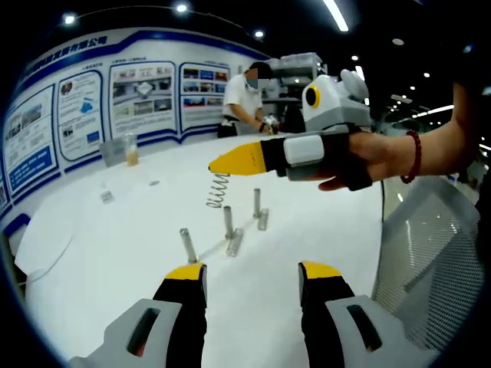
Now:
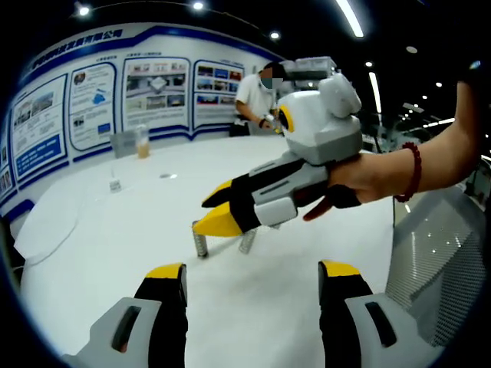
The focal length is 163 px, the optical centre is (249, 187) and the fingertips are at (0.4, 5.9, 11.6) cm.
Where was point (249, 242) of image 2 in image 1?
[237, 245]
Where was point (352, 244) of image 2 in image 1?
[341, 237]
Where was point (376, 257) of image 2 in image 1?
[366, 248]
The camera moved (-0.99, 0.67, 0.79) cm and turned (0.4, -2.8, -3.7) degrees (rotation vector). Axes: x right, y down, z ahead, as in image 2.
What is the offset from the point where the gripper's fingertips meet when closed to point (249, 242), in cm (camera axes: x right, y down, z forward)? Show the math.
In image 1: (237, 245)
Lens distortion: small
Corrected for the turn = (237, 245) rotated by (-0.4, 2.8, 3.7) degrees = (241, 245)
Disparity in x = 241 - 249 = -8 px, too small to triangulate
Depth by eye ≈ 23.4 cm
Right of the camera ≈ 0.1 cm
Down from the camera ≈ 8.1 cm
Offset = (right, down, depth) - fingertips = (0.1, 8.1, 23.4) - (0.4, 5.9, 11.6) = (-0.3, 2.2, 11.8) cm
Between the fingers? no
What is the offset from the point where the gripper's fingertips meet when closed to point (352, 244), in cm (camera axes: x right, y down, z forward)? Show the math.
In image 1: (341, 237)
Lens distortion: too large to triangulate
Depth by eye ≈ 22.1 cm
Right of the camera ≈ 17.3 cm
Down from the camera ≈ 9.6 cm
Offset = (right, down, depth) - fingertips = (17.3, 9.6, 22.1) - (0.4, 5.9, 11.6) = (16.9, 3.7, 10.5) cm
Between the fingers? no
